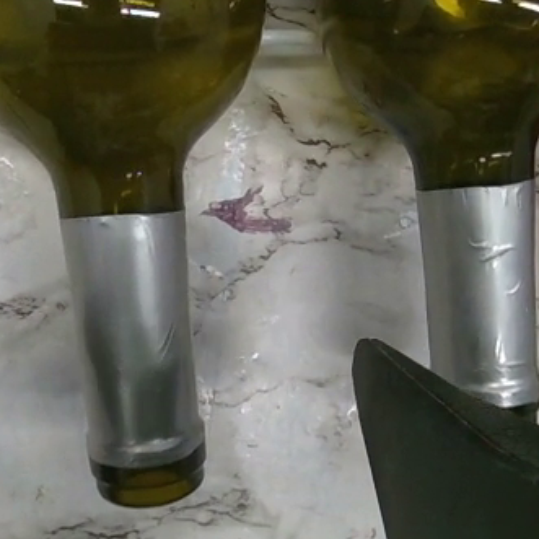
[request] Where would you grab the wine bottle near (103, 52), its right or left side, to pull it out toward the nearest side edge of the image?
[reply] left
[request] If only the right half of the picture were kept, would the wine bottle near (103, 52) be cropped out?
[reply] yes
